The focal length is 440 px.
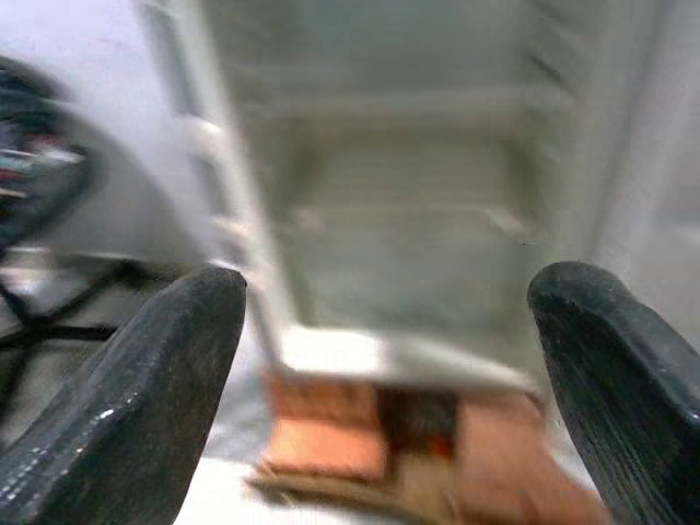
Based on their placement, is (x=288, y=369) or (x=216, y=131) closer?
(x=216, y=131)

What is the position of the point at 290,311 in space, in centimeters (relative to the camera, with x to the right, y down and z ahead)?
(-9.3, 8.9, 71.1)

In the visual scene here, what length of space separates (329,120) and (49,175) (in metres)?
0.558

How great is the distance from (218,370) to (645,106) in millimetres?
419

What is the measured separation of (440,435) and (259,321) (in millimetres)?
412

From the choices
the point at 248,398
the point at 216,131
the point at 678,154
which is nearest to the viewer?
the point at 678,154

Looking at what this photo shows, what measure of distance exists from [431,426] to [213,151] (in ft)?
2.030

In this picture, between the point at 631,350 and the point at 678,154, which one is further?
the point at 678,154

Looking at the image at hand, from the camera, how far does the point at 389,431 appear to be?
830mm

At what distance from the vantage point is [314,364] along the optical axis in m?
0.722

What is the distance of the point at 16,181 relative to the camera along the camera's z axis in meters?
0.830

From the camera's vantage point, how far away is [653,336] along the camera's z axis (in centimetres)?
6.7

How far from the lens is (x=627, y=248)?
35.4cm

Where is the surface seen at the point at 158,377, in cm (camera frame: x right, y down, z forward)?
(-2.7, 1.7, 6.3)

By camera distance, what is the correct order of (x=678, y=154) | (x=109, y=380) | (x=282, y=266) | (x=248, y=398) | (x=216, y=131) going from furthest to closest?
1. (x=248, y=398)
2. (x=282, y=266)
3. (x=216, y=131)
4. (x=678, y=154)
5. (x=109, y=380)

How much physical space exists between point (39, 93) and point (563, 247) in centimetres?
100.1

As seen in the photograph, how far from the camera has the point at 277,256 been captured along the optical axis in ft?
2.092

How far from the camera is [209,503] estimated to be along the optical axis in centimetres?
78.3

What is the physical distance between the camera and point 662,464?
0.061 meters

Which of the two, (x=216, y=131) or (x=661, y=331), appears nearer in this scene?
(x=661, y=331)

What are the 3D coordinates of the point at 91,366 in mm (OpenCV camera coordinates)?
(-37, 16, 63)

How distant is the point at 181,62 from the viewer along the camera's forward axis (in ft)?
1.451

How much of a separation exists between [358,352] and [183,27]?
518mm
